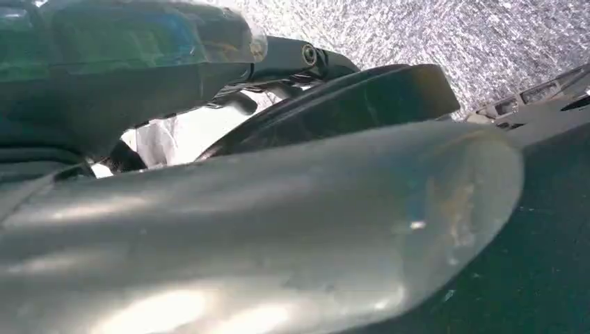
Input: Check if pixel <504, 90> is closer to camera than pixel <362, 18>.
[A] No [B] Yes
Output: B
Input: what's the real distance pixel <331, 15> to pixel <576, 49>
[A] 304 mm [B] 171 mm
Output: A
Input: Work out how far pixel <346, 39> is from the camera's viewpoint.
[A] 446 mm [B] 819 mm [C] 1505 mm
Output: A
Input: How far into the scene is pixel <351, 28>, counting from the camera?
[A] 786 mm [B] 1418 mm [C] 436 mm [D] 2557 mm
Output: C
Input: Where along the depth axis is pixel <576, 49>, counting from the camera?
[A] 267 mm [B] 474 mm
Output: A
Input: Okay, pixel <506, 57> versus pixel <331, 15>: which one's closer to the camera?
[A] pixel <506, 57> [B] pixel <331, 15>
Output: A
